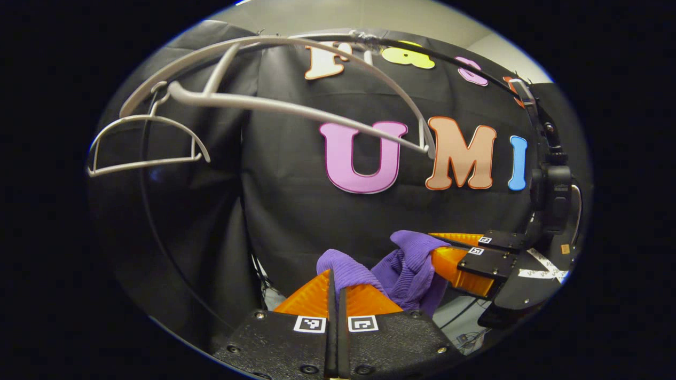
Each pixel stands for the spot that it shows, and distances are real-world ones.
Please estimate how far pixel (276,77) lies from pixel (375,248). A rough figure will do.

Around 920 millimetres

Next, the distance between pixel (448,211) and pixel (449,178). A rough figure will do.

Around 144 millimetres

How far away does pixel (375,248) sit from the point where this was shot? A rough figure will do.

Around 609 millimetres

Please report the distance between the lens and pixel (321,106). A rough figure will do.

Around 550 millimetres

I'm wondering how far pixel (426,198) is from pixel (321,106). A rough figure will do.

Around 529 millimetres

